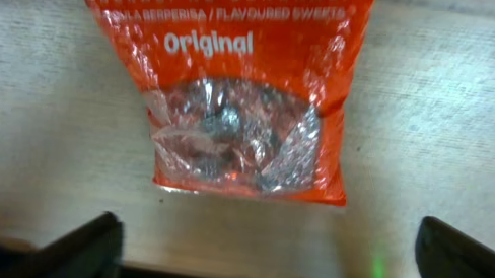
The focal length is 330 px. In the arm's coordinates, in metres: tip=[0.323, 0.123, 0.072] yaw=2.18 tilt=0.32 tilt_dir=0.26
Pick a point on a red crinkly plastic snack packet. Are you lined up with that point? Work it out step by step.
Red crinkly plastic snack packet: at (231, 7)
Spot straight below the gripper: (281, 119)
Error right in the image ≈ -0.017 m
Error up in the image ≈ 0.044 m
Image right, in the arm's axes = (cos(yaw), sin(yaw)) = (cos(2.18), sin(2.18)) = (-0.572, 0.820)
Image up, in the arm's axes = (-sin(yaw), cos(yaw)) = (-0.820, -0.572)
Move = error right × image right + error up × image up = -0.017 × (-0.572, 0.820) + 0.044 × (-0.820, -0.572) = (-0.026, -0.039) m
Target = tip + move = (0.323, 0.123) + (-0.026, -0.039) = (0.297, 0.084) m
Distance to move = √((-0.026)² + (-0.039)²) = 0.047 m
Lined up (within 0.02 m)? 0.047 ≥ 0.02, so no
